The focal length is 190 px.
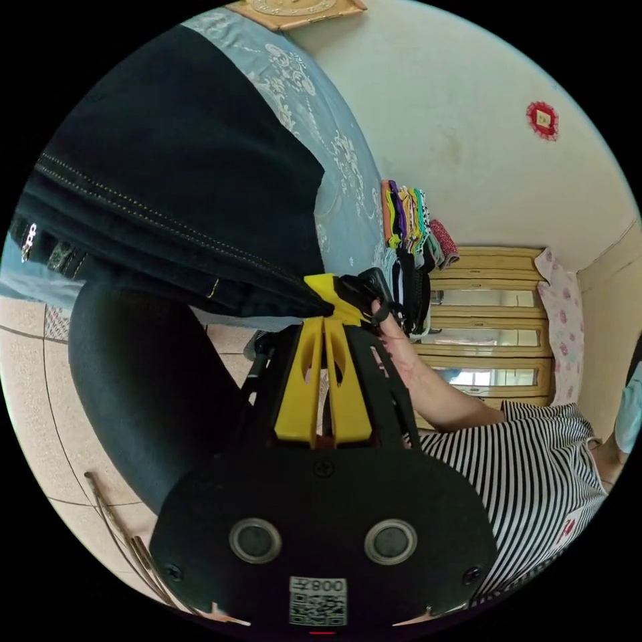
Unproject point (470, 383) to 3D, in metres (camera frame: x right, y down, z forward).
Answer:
(1.864, 0.719, 1.901)

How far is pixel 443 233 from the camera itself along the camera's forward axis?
1563 mm

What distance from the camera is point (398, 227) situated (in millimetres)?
1156

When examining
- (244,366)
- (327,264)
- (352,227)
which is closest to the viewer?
(327,264)

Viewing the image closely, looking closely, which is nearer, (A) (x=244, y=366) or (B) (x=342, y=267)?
(B) (x=342, y=267)

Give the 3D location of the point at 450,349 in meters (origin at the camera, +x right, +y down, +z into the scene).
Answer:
(1.554, 0.275, 2.002)

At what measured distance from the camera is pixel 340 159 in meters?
0.58

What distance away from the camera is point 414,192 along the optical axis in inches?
44.74

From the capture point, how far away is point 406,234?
3.782ft

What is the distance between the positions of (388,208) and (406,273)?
0.56 metres

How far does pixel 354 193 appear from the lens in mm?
709

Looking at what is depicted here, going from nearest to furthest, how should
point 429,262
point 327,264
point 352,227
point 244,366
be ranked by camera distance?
1. point 327,264
2. point 352,227
3. point 244,366
4. point 429,262

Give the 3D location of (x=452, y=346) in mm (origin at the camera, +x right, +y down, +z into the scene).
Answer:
(1579, 234, 1995)

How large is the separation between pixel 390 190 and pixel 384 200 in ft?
0.41

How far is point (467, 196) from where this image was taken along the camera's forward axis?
120.5cm

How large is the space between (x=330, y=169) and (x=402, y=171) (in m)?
1.18

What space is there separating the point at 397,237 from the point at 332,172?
830 millimetres

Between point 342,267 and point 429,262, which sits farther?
point 429,262

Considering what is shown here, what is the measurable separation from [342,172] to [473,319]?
225.6 centimetres

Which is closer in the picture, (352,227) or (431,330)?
(352,227)

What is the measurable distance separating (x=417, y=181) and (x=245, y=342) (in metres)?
1.86

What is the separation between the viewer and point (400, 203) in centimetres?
113.8

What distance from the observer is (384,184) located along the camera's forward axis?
1187 millimetres
